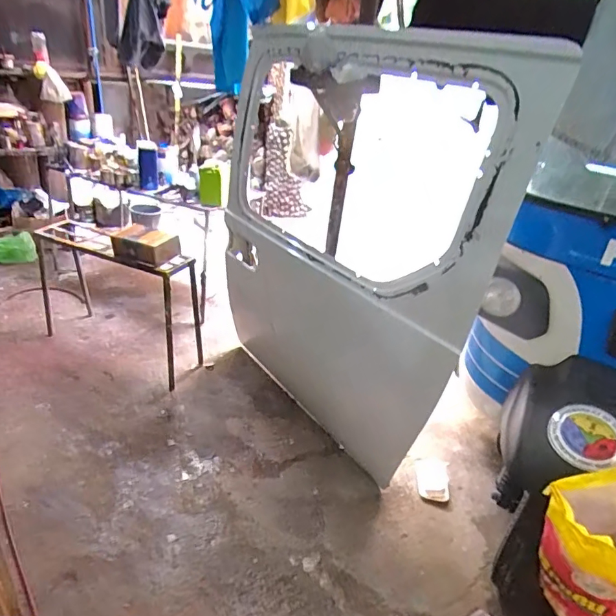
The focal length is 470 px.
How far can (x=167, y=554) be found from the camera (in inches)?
58.47

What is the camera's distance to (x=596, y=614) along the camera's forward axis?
3.644 ft

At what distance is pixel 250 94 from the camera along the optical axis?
6.638ft

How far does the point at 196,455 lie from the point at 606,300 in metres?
1.478

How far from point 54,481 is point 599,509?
1.677 meters

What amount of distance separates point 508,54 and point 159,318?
208.7cm

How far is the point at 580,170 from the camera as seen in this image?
4.555ft

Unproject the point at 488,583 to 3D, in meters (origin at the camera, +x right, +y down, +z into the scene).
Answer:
(0.585, 0.890, 1.525)

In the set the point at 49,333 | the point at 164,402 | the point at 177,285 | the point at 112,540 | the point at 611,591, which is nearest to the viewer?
the point at 611,591

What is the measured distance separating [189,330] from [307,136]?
119.3 cm

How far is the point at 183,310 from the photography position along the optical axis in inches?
104.17

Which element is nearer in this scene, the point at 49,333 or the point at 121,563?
the point at 121,563

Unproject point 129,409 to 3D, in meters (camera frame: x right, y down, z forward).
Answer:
(-0.739, 0.423, 1.956)

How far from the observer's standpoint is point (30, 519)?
59.52 inches

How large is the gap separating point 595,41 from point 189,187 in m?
1.875

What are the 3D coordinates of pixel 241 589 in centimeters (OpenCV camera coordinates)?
(-20.1, 84.6, 141.9)

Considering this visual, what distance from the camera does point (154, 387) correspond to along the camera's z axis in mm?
2081

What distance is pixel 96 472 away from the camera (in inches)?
67.04

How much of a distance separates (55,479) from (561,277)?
1790 mm

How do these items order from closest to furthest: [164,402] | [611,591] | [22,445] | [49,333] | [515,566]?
[611,591], [515,566], [22,445], [164,402], [49,333]

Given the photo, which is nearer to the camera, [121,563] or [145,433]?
[121,563]

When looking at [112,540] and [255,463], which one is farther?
[255,463]

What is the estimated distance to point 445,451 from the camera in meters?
2.058
